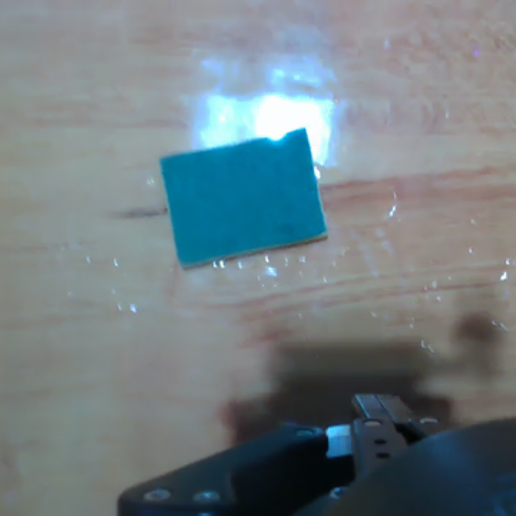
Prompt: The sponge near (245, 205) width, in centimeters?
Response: Approximately 9.3 centimeters.

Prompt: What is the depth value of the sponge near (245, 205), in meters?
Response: Somewhere near 0.401 meters.

